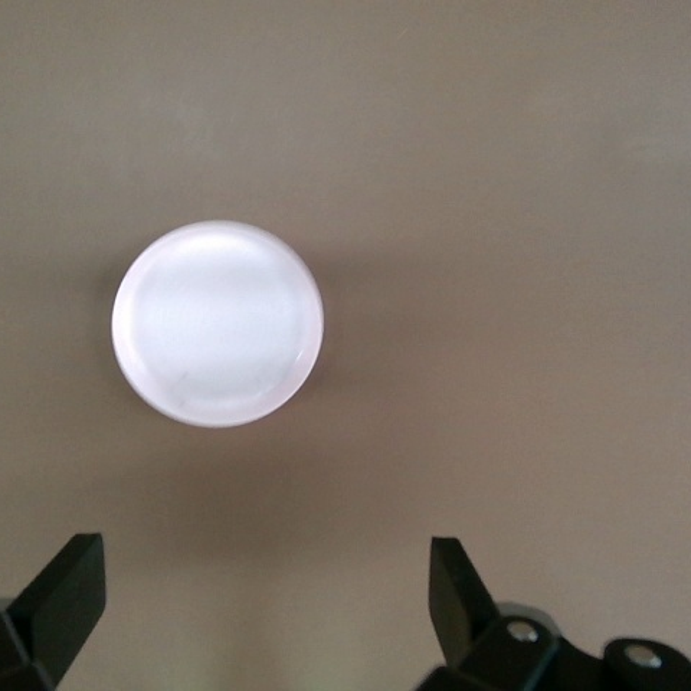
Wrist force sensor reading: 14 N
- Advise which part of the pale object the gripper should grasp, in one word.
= Rim
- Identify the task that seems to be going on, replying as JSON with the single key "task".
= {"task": "reaching for a plate"}
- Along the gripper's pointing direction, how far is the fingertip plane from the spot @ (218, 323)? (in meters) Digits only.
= 0.350
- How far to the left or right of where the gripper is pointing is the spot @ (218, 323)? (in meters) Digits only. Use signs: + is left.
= 0.068
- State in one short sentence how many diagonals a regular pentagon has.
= A regular pentagon has five diagonals.
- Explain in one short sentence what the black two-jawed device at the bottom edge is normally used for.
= It is used for grasping and holding objects.
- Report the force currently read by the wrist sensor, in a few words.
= 14 N at the wrist
